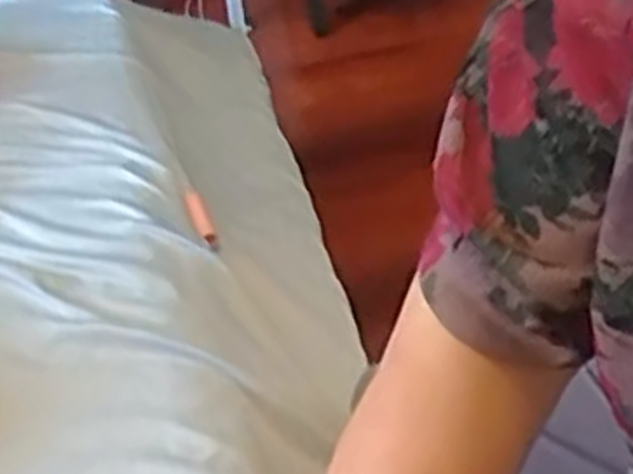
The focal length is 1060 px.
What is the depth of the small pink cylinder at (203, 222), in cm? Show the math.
Opposite edges: (188, 186), (213, 249)
Real size ≈ 5.4 cm
Size in pixels = √((213 - 188)² + (249 - 186)²) = 68 px
Depth = focal length × real size / size in pixels = 1060 × 5.4 / 68 = 84.2 cm
